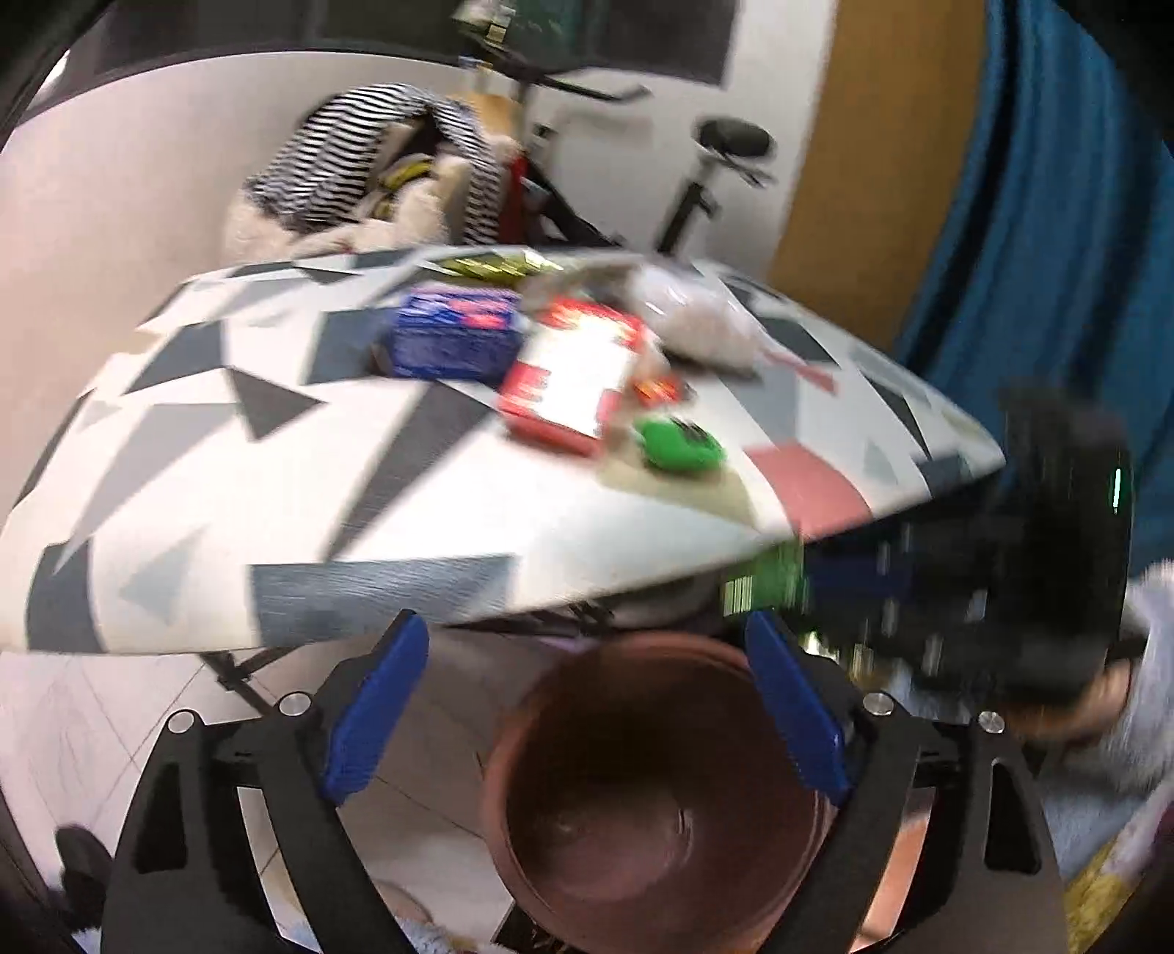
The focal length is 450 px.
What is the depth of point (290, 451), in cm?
20.9
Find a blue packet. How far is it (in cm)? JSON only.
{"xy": [455, 329], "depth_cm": 25.8}
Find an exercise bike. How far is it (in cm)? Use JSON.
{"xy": [698, 184], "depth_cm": 92.5}
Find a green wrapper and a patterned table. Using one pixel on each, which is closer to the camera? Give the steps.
Green wrapper: at (680, 445), depth ≈ 23.0 cm
Patterned table: at (295, 514), depth ≈ 17.9 cm
Compare the depths: 17.9 < 23.0
Answer: patterned table
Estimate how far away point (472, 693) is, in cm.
60.3
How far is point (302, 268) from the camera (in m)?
0.459
